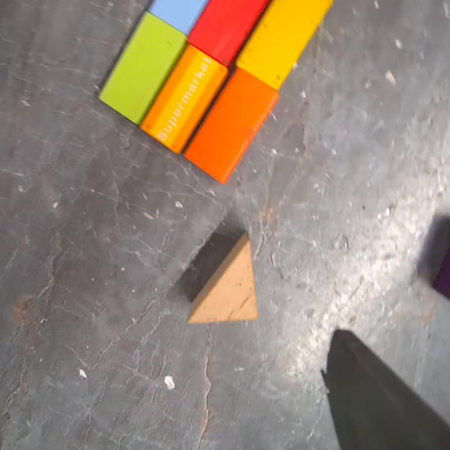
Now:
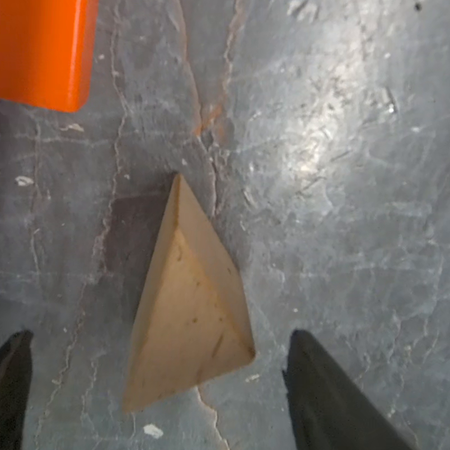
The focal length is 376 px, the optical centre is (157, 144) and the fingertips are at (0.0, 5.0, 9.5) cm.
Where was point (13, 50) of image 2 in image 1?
[212, 153]
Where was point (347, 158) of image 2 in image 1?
[321, 260]
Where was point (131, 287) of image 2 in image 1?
[200, 280]
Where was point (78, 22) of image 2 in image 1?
[239, 154]
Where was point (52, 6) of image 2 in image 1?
[233, 146]
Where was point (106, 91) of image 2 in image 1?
[231, 184]
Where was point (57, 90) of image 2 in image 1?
[220, 173]
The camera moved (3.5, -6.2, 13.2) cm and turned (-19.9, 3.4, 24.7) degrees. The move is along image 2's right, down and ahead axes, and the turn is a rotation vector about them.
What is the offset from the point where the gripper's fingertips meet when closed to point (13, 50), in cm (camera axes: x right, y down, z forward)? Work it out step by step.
Same point in image 1: (212, 153)
Lens distortion: small
Corrected for the turn = (212, 153) rotated by (19.9, -3.4, -24.7) degrees = (162, 2)
Parallax in x = 162 - 13 = 149 px
Pixels from centre = 162 - 157 = 5 px
Depth = (focal length * move right - pixels from centre * move ahead) / parallax = (376 * 3.5 - 5 * 13.2) / 149 = (1316 - 66) / 149 = 1250 / 149 = 8.4 cm
Right of the camera = (x - centre x) * depth / focal length = (13 - 157) * 8.4 / 376 = -3.2 cm
Down from the camera = (y - centre y) * depth / focal length = (50 - 144) * 8.4 / 376 = -2.1 cm
Offset = (right, down, depth) - fingertips = (-3.2, -2.1, 8.4) - (0.0, 5.0, 9.5) = (-3.2, -7.1, -1.1) cm
If I closed now, would that point be between the fingertips? no
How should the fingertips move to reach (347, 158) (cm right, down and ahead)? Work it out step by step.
Same point in image 1: (321, 260)
Lens distortion: small, but non-square pixels can throw off triangulation
Depth ≈ 10.4 cm
Right of the camera = (x - centre x) * depth / focal length = (347 - 157) * 10.4 / 376 = 5.3 cm
Down from the camera = (y - centre y) * depth / focal length = (158 - 144) * 10.4 / 376 = 0.4 cm
Offset = (right, down, depth) - fingertips = (5.3, 0.4, 10.4) - (0.0, 5.0, 9.5) = (5.3, -4.6, 0.9) cm
If I closed now, would that point be between the fingertips? no
